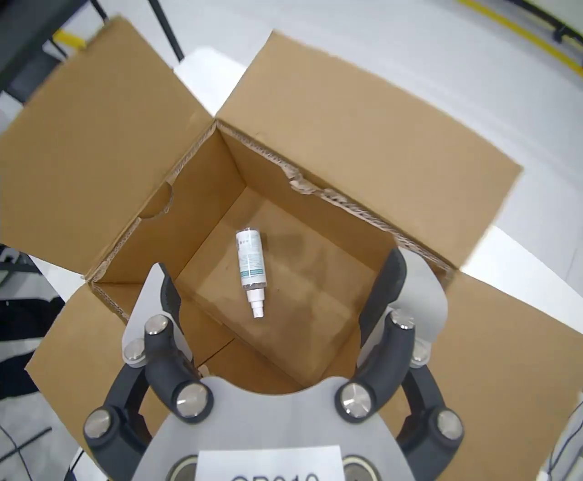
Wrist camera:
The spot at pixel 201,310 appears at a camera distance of 355 mm.
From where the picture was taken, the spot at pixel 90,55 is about 170 mm away.
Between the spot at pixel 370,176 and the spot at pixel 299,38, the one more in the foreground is the spot at pixel 370,176.
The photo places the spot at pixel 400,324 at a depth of 71 mm.
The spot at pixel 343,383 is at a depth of 61 mm.
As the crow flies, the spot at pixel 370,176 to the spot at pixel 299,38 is 1544 mm.
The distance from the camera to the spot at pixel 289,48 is 246 mm.
